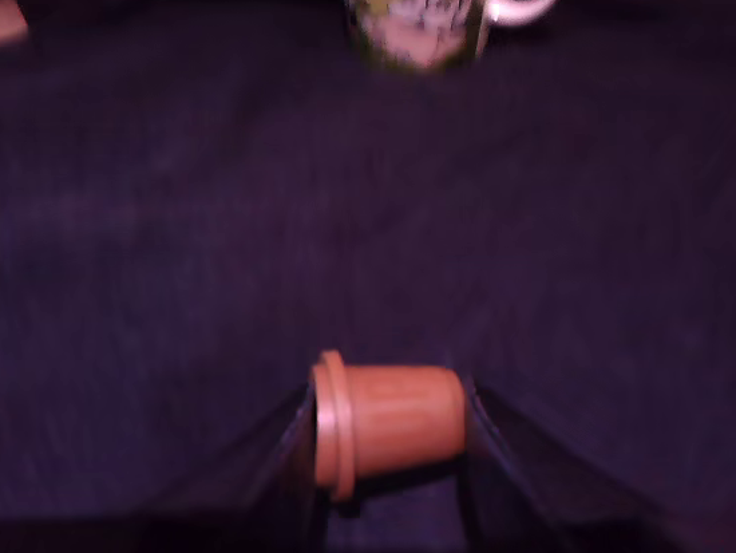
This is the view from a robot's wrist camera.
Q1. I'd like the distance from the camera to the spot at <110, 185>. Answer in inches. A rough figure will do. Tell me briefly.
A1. About 9 inches from the camera.

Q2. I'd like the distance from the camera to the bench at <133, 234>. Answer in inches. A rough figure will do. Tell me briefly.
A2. About 8 inches from the camera.

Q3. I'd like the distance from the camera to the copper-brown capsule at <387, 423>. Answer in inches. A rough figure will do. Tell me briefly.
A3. About 5 inches from the camera.

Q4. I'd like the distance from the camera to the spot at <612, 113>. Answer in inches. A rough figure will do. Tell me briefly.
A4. About 10 inches from the camera.

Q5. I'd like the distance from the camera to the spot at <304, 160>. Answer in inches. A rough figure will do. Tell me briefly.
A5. About 9 inches from the camera.

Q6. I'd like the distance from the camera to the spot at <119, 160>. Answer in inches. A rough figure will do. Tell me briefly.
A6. About 10 inches from the camera.

